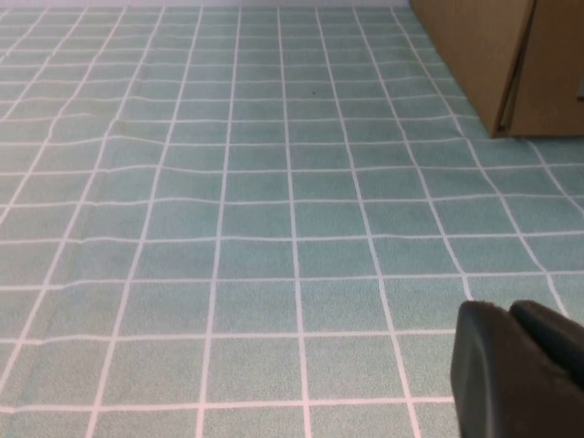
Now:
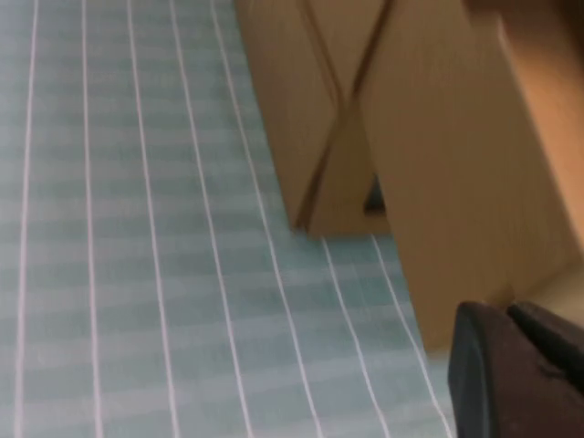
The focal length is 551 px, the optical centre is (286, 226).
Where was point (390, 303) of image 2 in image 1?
out of view
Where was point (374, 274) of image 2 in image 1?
out of view
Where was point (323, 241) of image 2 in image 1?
[530, 144]
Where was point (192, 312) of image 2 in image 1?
[390, 186]
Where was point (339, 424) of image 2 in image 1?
[572, 274]
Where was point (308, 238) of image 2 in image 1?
[510, 142]
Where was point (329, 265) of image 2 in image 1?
[539, 157]
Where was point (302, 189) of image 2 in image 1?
[501, 79]
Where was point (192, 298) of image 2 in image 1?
[390, 177]
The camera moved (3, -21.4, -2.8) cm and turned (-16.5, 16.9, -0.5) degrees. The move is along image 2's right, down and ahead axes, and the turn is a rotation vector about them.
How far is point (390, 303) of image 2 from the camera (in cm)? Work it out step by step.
Same point in image 1: out of view, so can't triangulate
Depth by eye ≈ 46.2 cm
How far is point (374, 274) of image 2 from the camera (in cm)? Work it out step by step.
Same point in image 1: out of view, so can't triangulate
Depth by eye ≈ 47.6 cm
